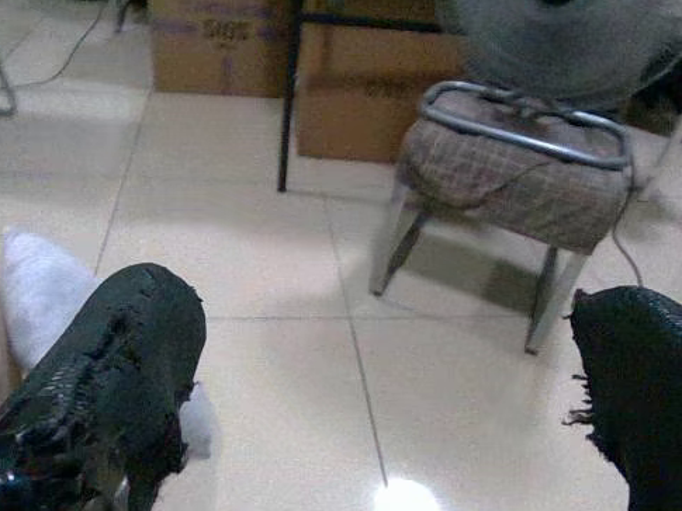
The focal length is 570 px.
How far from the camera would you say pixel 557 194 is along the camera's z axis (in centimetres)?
98.4

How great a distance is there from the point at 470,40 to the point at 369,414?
28.15 inches

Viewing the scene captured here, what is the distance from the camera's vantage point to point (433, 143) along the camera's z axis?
3.427 ft

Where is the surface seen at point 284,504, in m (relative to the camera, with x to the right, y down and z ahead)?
(-0.088, 0.390, 0.909)

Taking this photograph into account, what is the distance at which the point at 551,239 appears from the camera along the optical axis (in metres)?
1.027

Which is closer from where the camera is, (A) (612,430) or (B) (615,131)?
(A) (612,430)

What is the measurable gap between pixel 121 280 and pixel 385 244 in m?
1.151

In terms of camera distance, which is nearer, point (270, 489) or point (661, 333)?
point (661, 333)

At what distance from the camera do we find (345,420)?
3.422 feet

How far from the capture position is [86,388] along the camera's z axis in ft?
0.219

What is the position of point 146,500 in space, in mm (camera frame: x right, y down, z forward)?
(-25, 31, 75)

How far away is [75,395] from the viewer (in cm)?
6.5

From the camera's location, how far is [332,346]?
1.184 meters

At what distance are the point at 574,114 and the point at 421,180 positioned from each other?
40.1 centimetres

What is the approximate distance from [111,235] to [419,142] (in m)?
0.786

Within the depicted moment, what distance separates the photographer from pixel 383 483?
953mm

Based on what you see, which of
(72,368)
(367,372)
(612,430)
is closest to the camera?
(72,368)

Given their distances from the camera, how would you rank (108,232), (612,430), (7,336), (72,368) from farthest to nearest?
(108,232) > (7,336) > (612,430) > (72,368)

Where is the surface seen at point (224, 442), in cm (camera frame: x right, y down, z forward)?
(-19.8, 31.7, 98.3)

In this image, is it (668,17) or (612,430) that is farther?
(668,17)

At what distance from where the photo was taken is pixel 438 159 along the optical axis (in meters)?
1.035

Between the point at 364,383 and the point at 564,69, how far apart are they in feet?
2.261

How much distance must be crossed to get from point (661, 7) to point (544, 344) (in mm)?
686
